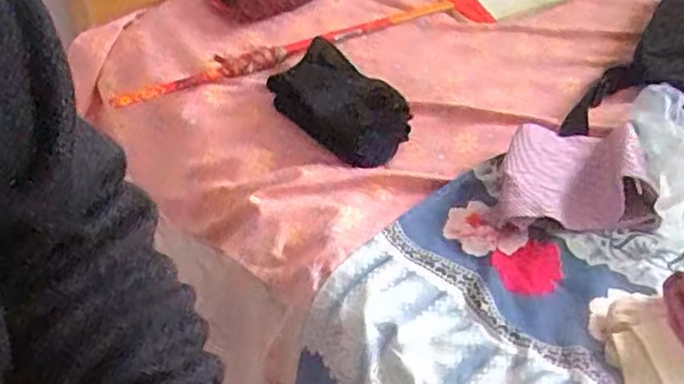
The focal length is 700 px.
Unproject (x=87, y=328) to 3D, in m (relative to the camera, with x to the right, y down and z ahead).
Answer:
(-0.116, 0.063, 0.322)

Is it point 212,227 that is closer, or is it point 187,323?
point 187,323

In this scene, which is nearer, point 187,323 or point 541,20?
point 187,323

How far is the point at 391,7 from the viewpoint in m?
0.927

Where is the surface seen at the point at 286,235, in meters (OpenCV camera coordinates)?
(-0.055, 0.043, 0.700)

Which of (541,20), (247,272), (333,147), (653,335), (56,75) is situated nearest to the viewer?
(56,75)

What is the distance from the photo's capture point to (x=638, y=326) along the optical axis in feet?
1.927

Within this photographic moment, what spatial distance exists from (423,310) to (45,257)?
1.293 ft

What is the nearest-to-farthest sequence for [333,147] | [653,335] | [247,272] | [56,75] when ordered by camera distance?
[56,75], [653,335], [247,272], [333,147]

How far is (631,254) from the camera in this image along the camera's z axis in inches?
27.16

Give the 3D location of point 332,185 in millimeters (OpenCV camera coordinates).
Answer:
(-9, -7, 734)

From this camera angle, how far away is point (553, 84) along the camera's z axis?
87.7cm

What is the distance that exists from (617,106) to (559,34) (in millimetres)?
126

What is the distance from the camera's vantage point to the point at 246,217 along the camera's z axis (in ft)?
2.308

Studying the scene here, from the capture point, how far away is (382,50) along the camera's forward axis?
2.934ft

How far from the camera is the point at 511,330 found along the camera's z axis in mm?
626

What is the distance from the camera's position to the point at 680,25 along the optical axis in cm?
85.8

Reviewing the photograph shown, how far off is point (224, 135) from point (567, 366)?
0.438 metres

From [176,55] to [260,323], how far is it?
334 mm

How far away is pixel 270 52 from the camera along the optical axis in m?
0.835

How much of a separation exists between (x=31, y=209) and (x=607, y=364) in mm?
473

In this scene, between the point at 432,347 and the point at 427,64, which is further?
the point at 427,64

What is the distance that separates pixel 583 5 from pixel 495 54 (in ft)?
0.470
